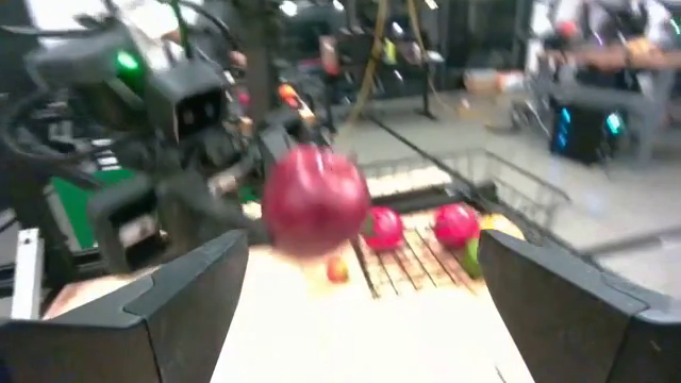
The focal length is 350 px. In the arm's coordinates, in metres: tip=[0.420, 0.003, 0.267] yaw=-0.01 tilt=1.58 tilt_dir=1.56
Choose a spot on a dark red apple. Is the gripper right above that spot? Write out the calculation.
Dark red apple: at (315, 196)
Where the gripper would land: below the picture
Offset right in the picture ≈ -0.022 m
Offset up in the picture ≈ 0.059 m
Picture right, in the arm's axes = (cos(yaw), sin(yaw)) = (cos(-0.01), sin(-0.01)) = (1.000, -0.010)
Picture up, in the arm's axes = (-sin(yaw), cos(yaw)) = (0.010, 1.000)
Move = offset right × picture right + offset up × picture up = -0.022 × (1.000, -0.010) + 0.059 × (0.010, 1.000) = (-0.021, 0.059) m
New position = tip + move = (0.420, 0.003) + (-0.021, 0.059) = (0.399, 0.062) m
Distance to move = √((-0.021)² + 0.059²) = 0.063 m
Lined up (within 0.02 m)? 0.063 ≥ 0.02, so no
